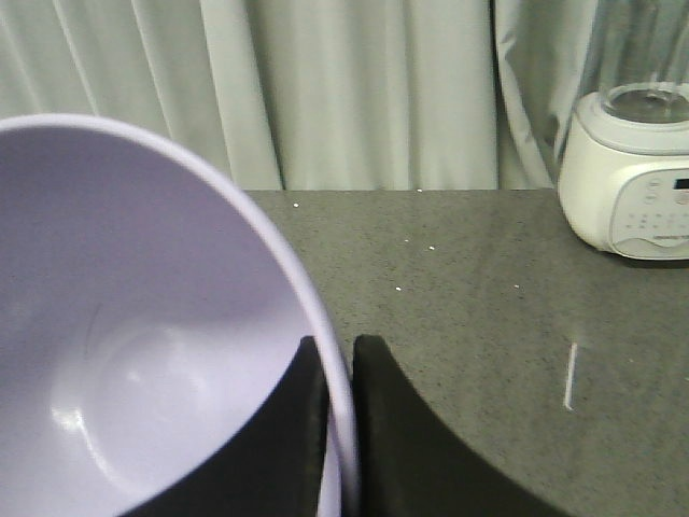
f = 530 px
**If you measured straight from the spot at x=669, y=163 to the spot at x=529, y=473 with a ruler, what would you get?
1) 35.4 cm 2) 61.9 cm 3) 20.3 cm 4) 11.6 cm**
1)

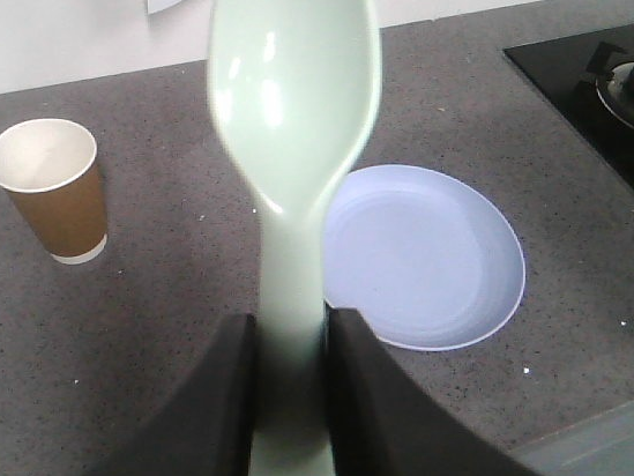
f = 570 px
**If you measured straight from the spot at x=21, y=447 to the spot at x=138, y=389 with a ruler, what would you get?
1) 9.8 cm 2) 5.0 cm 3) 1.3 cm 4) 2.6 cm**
1)

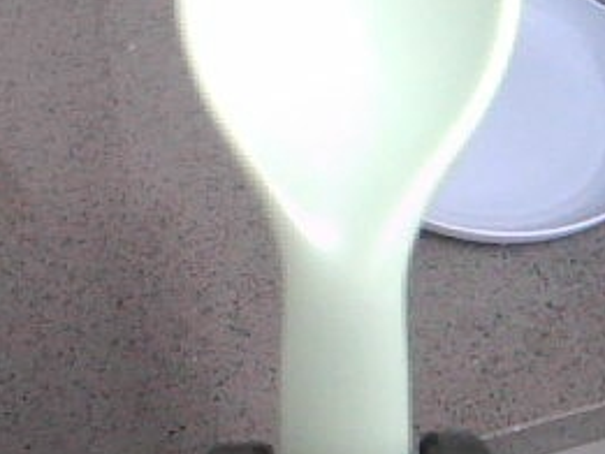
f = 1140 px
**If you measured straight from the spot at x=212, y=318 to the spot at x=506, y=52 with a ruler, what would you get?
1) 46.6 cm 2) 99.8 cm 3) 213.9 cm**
1)

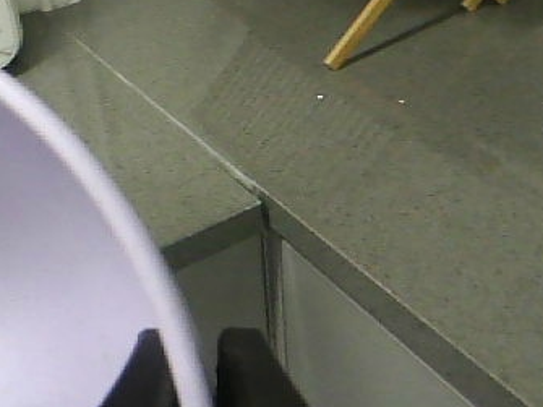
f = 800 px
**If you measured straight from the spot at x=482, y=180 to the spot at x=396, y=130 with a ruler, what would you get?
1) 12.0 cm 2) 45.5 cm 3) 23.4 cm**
1)

